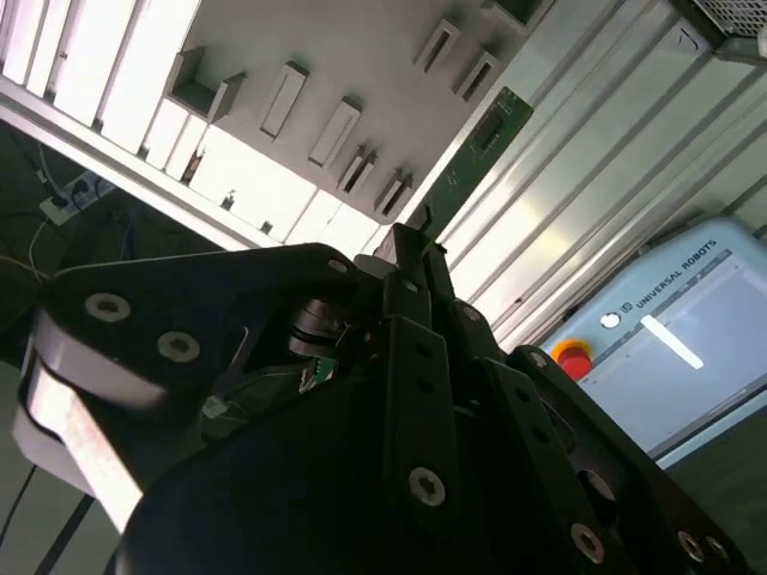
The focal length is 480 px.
1. Depth estimate for the green ram, please. Tell me briefly.
I'd say 0.160 metres.
2. how long is the thing, the green ram
Tell me briefly.
Around 0.053 metres long.
